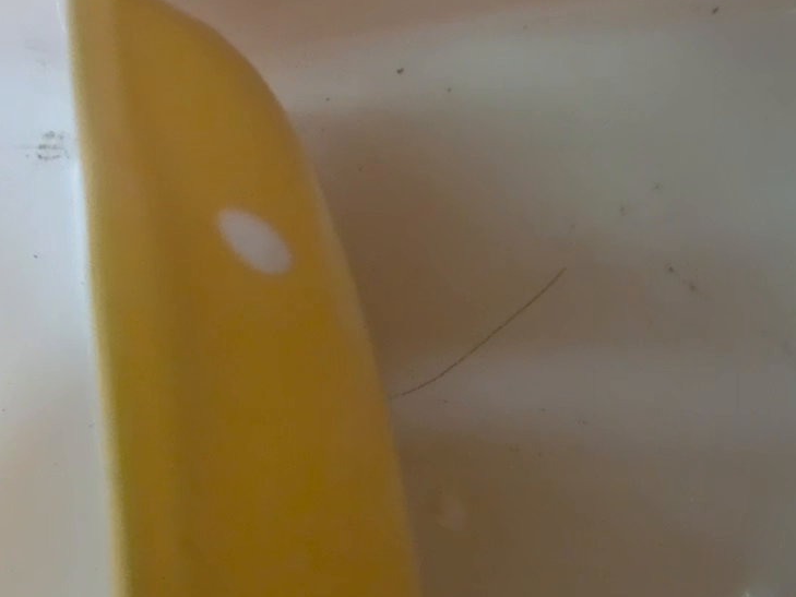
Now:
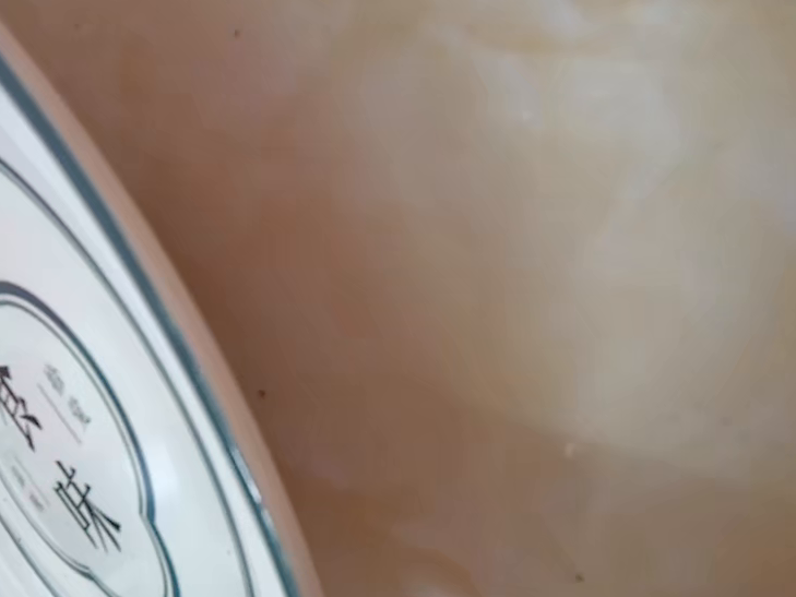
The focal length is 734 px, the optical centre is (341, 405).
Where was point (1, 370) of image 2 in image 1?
out of view
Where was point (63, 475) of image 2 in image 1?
out of view
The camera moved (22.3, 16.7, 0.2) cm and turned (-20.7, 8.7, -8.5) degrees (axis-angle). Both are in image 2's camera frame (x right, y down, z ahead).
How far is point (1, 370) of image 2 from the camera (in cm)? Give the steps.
Same point in image 1: out of view, so can't triangulate
Estimated depth ≈ 14.0 cm
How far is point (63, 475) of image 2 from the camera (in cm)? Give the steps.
Same point in image 1: out of view, so can't triangulate
Estimated depth ≈ 14.6 cm
